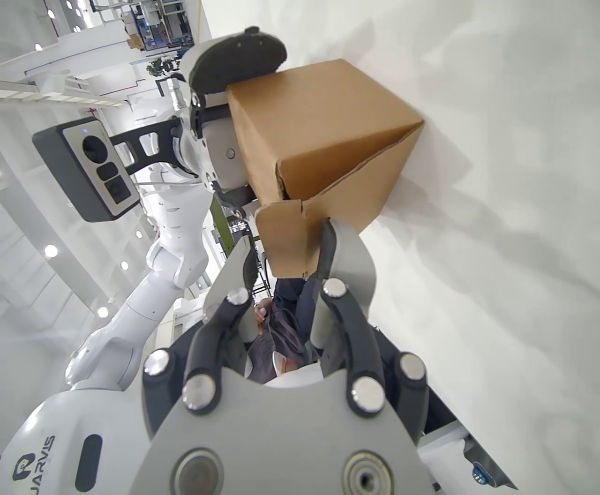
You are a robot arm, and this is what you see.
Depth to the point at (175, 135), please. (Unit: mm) About 215 mm from the camera.
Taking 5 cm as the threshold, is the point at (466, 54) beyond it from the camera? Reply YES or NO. YES.
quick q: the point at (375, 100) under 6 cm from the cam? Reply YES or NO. NO.
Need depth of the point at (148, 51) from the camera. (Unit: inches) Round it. That's 179 in.
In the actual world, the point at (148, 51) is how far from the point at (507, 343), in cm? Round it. They're about 682 cm apart.
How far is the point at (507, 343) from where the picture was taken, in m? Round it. The point at (507, 343) sits about 0.10 m away.
